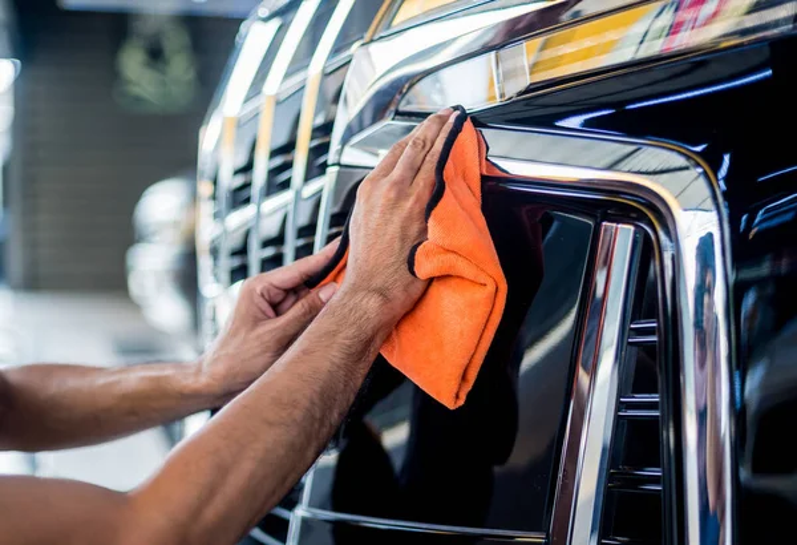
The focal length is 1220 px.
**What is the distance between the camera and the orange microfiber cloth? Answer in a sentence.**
The camera sees the orange microfiber cloth at a depth of 110.8 cm.

